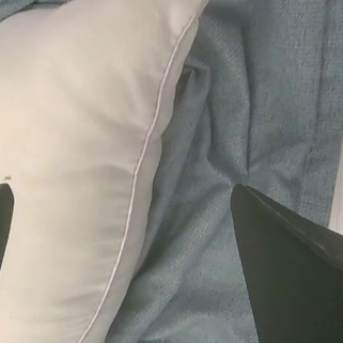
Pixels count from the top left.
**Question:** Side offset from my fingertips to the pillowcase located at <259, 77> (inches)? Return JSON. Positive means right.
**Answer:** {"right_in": 3.9}

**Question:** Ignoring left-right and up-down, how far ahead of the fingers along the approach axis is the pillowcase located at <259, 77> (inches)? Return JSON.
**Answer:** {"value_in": 5.8}

